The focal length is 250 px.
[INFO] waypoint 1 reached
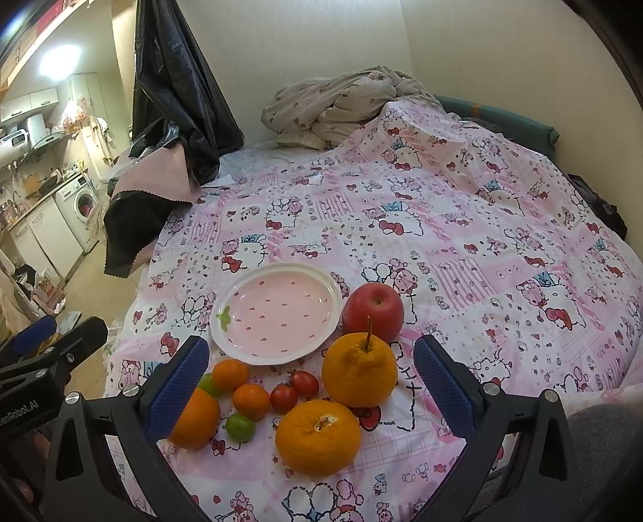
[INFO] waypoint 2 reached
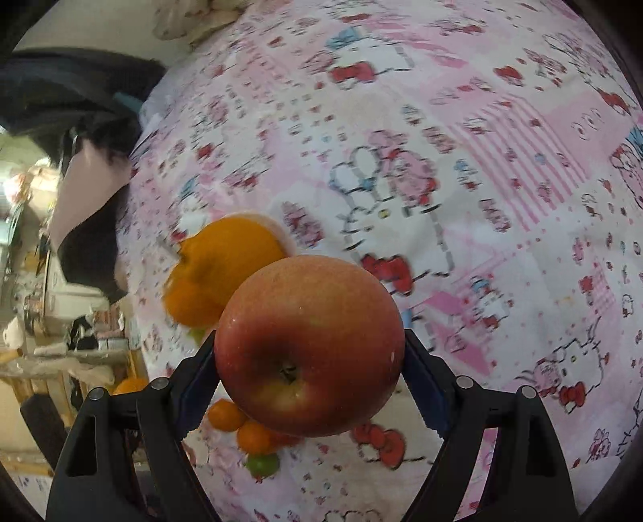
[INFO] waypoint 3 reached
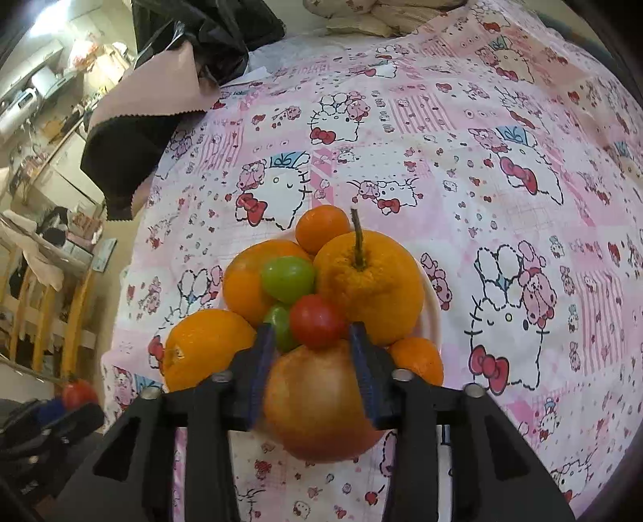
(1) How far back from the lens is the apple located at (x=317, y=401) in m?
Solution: 0.106 metres
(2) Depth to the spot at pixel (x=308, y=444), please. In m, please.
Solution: 0.101 metres
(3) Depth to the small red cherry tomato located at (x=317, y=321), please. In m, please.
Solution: 0.125 metres
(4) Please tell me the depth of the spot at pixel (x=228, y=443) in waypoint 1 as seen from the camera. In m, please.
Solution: 0.219 metres
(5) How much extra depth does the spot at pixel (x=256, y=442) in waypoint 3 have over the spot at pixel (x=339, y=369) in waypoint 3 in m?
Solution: 0.059 metres
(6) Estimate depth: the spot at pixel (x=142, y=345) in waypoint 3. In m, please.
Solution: 0.241 metres
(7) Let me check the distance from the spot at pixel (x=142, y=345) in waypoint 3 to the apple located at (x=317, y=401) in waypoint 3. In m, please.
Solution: 0.252 metres
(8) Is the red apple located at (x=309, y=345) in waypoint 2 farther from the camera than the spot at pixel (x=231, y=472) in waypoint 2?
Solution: nope
